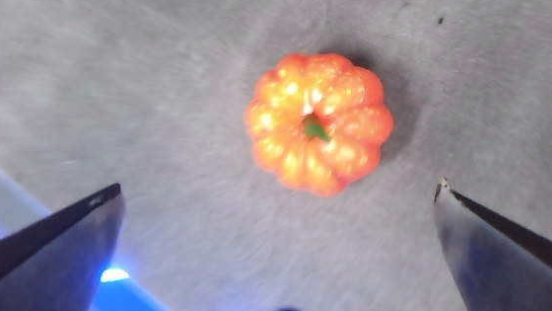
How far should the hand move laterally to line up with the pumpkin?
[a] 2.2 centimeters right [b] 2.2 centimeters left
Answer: a
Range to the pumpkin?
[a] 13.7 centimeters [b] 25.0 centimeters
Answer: b
